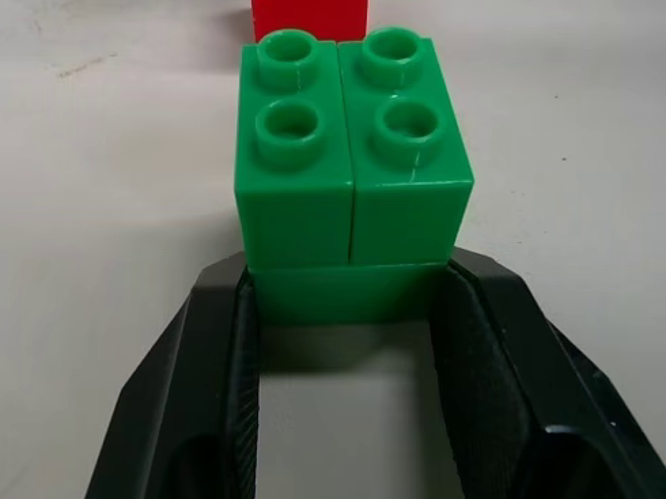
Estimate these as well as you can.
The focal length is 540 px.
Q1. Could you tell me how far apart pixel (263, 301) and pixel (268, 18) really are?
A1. 0.077 m

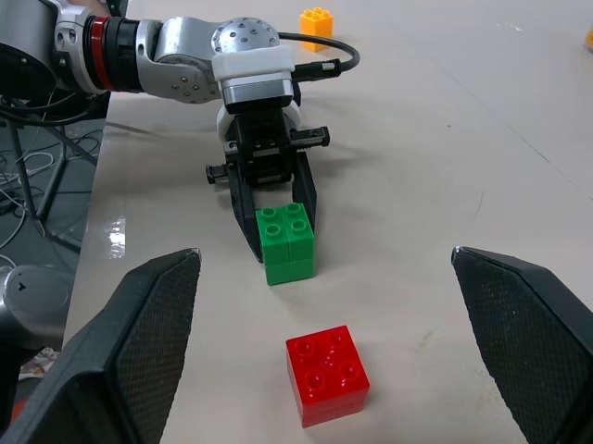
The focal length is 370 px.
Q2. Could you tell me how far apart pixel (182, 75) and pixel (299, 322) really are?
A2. 0.205 m

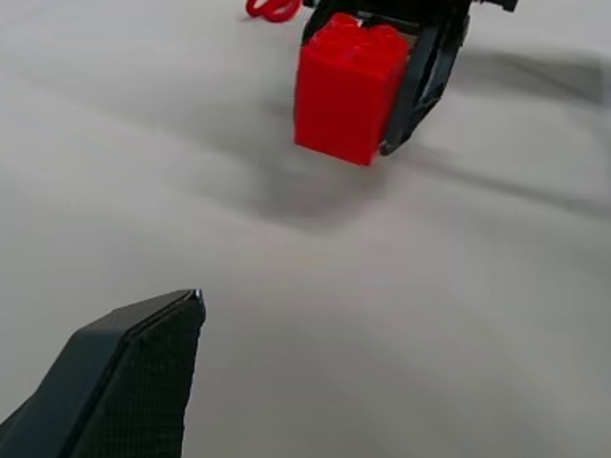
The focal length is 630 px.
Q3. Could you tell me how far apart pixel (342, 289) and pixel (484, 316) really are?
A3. 0.049 m

